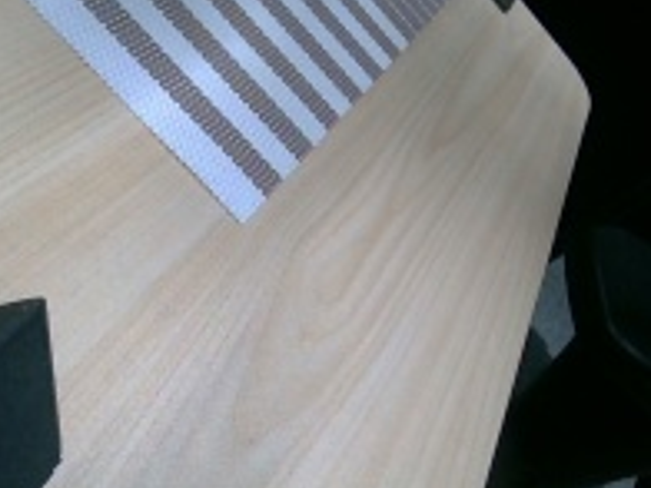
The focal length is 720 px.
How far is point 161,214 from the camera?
0.562 feet

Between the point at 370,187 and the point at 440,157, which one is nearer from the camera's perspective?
the point at 370,187

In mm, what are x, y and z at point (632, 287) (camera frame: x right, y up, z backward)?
(155, -22, -369)

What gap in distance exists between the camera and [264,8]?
243mm

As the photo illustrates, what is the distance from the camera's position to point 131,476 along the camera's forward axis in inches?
5.29

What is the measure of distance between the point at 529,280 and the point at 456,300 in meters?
0.052

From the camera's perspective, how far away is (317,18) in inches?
10.34

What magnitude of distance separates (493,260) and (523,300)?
0.018m

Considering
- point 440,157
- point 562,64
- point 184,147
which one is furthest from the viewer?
point 562,64

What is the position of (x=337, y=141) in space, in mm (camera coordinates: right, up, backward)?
(4, 33, -234)

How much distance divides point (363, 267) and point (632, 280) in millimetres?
218

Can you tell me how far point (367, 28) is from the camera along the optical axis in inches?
11.18

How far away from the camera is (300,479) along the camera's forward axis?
0.160m

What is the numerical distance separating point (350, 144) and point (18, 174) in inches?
4.56

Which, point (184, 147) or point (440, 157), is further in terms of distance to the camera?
point (440, 157)

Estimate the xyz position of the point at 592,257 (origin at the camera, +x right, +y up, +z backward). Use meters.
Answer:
(0.137, -0.007, -0.374)

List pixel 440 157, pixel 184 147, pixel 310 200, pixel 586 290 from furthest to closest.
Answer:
1. pixel 586 290
2. pixel 440 157
3. pixel 310 200
4. pixel 184 147

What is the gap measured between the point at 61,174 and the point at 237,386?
0.201 feet

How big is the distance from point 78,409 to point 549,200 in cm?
24.1

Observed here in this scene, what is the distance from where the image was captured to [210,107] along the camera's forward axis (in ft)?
0.659

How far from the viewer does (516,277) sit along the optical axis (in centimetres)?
26.8

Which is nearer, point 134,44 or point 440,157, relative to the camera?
point 134,44

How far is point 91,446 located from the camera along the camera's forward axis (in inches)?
5.20
